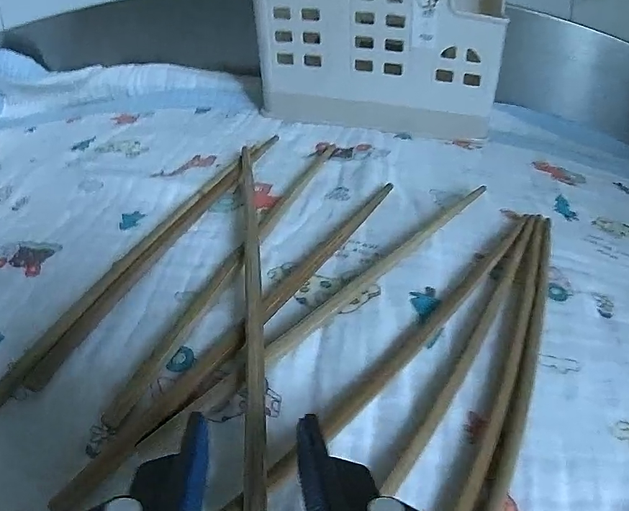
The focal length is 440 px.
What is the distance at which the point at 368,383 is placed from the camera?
158mm

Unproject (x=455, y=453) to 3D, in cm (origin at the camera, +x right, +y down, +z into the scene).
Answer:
(5.2, 6.7, 13.9)

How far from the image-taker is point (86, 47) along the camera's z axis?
423mm

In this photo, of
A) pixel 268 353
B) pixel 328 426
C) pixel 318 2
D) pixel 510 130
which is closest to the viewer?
pixel 328 426

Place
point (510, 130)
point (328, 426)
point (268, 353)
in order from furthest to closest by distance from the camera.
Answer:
point (510, 130) > point (268, 353) > point (328, 426)

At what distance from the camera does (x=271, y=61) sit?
0.331 meters

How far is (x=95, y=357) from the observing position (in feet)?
0.549

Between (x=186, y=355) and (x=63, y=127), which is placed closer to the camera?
(x=186, y=355)

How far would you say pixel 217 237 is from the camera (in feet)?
0.755

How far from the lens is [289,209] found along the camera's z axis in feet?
0.823

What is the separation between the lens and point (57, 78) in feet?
1.373

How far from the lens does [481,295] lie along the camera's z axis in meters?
0.200

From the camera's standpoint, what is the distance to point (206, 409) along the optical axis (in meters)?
0.148

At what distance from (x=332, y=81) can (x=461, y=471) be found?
0.287m

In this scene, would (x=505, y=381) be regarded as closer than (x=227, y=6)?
Yes

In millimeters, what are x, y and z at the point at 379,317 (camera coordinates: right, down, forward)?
(28, 26, 186)

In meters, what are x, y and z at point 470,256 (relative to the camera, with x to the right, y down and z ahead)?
(0.082, -0.001, 0.222)

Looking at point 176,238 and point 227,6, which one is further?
point 227,6

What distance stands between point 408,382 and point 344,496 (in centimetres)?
8.4

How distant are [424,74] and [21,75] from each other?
439mm

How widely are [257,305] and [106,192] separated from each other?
0.510 ft

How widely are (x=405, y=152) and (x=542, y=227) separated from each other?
0.112m

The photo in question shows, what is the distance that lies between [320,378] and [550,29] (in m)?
0.393
